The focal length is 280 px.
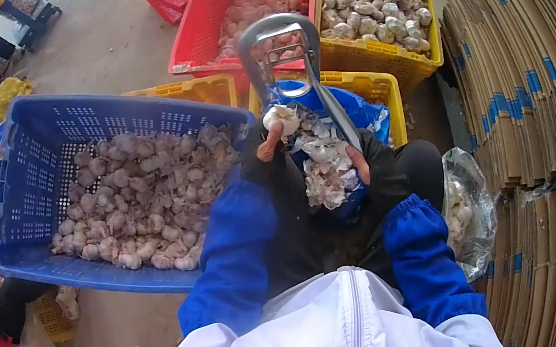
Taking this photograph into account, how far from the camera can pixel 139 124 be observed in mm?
629

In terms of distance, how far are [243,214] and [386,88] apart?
0.531 meters

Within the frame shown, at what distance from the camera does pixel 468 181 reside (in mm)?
532

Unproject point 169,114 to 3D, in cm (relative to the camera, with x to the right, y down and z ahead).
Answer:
(-24.5, -13.9, 58.3)

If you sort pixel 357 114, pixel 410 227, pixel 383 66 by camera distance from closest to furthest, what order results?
pixel 410 227 → pixel 357 114 → pixel 383 66

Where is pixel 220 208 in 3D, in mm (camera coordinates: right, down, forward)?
(-87, 53, 406)

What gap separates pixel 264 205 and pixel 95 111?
456mm

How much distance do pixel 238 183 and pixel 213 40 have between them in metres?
0.803

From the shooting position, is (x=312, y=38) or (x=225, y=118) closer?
(x=312, y=38)

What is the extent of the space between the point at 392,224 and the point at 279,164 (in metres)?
0.203

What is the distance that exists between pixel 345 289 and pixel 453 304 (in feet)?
0.593

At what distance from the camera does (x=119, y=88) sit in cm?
110.6

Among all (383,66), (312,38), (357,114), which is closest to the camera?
(312,38)

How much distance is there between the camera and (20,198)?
0.407 metres

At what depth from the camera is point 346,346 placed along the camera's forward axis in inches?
8.53

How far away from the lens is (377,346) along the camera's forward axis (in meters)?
0.209

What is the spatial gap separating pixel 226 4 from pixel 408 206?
3.587 ft

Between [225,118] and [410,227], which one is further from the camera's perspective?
[225,118]

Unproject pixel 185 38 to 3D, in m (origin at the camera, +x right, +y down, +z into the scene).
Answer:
(-0.288, -0.445, 0.778)

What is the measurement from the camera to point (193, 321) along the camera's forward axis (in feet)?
1.023

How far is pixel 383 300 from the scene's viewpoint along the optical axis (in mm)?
313

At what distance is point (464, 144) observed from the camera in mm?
741
